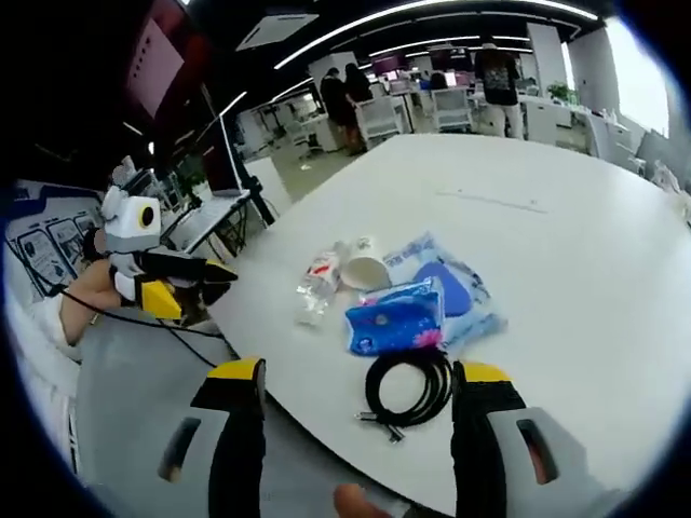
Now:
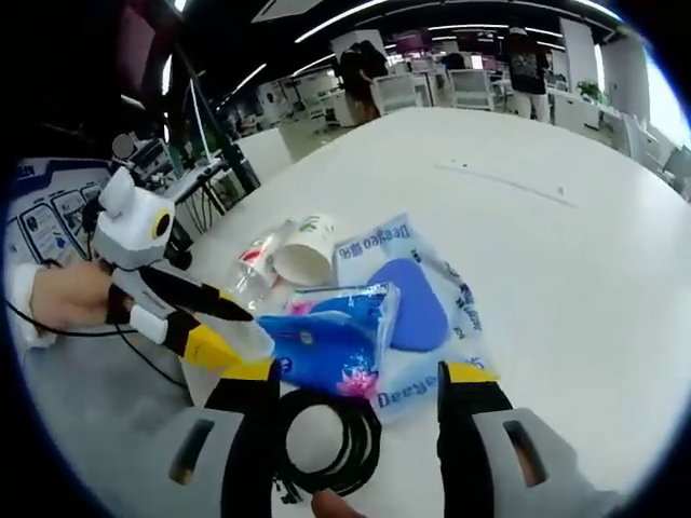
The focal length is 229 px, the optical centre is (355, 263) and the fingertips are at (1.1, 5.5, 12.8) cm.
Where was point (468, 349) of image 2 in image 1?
[485, 310]
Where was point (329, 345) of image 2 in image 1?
[401, 321]
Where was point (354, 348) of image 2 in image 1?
[420, 318]
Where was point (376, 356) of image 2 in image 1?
[437, 318]
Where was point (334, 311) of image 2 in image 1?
[403, 296]
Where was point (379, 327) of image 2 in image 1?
[437, 298]
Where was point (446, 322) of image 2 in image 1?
[469, 297]
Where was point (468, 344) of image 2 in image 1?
[485, 307]
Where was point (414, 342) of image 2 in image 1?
[452, 310]
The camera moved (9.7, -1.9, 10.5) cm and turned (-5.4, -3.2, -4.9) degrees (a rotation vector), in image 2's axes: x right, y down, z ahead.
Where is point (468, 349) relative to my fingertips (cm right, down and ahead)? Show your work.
Same point in image 1: (485, 310)
Lens distortion: large, but it mostly cancels out here
Without the rotation = (485, 310) rotated by (5.4, 3.2, 4.9) degrees = (496, 301)
Disparity in y = 301 - 349 = -48 px
Pixels from centre = 301 - 263 = 38 px
Depth = (focal length * move down - pixels from centre * move ahead) / disparity = (229 * (-1.9) - 38 * 10.5) / (-48) = (-435.1 - 399) / (-48) = -834.1 / (-48) = 17.4 cm
Right of the camera ~ 9.9 cm
Down from the camera ~ 7.6 cm
Offset = (right, down, depth) - fingertips = (9.9, 7.6, 17.4) - (1.1, 5.5, 12.8) = (8.8, 2.1, 4.6) cm
Between the fingers? no
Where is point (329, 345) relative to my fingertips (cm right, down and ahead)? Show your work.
Same point in image 1: (401, 321)
Lens distortion: small
Without the rotation = (401, 321) rotated by (5.4, 3.2, 4.9) degrees = (409, 303)
Disparity in x = 409 - 329 = 80 px
Pixels from centre = 409 - 355 = 54 px
Depth = (focal length * move right - pixels from centre * move ahead) / disparity = (229 * 9.7 - 54 * 10.5) / 80 = (2221.3 - 567) / 80 = 1654.3 / 80 = 20.7 cm
Right of the camera ~ -2.4 cm
Down from the camera ~ 7.8 cm
Offset = (right, down, depth) - fingertips = (-2.4, 7.8, 20.7) - (1.1, 5.5, 12.8) = (-3.5, 2.3, 7.9) cm
Between the fingers? no
